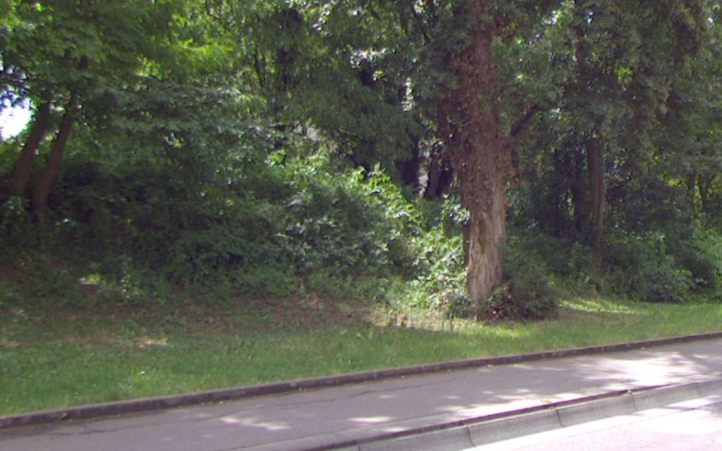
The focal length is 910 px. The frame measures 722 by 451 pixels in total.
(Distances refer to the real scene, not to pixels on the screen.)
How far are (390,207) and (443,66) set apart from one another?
4.37 m

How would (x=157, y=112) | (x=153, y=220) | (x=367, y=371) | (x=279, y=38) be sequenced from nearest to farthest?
(x=367, y=371), (x=157, y=112), (x=153, y=220), (x=279, y=38)

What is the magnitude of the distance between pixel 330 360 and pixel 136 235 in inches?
246

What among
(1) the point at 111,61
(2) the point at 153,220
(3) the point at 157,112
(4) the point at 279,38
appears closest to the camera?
(3) the point at 157,112

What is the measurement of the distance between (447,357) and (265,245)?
5.87m

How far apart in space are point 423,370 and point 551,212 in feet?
46.7

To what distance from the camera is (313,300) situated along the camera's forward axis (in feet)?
44.5

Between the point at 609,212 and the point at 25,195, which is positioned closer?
the point at 25,195

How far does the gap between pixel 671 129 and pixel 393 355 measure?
1152 centimetres

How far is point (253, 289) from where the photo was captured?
13.4m

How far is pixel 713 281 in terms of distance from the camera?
20884mm

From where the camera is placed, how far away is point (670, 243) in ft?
74.0

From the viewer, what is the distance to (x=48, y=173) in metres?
14.2

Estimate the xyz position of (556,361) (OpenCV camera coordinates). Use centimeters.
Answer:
(208, 139, 957)

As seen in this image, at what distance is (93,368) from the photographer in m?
8.63

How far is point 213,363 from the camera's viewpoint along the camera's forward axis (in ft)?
29.0

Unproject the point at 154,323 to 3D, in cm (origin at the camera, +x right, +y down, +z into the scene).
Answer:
(-261, 121, 1180)

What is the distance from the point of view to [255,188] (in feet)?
51.9

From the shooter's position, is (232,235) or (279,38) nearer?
(232,235)

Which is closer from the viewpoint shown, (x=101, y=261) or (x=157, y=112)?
(x=157, y=112)

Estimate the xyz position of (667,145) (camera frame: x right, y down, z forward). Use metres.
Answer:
(7.25, -1.81, 21.12)

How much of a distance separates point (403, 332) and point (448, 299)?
321 centimetres

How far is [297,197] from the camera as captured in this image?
15.2 m
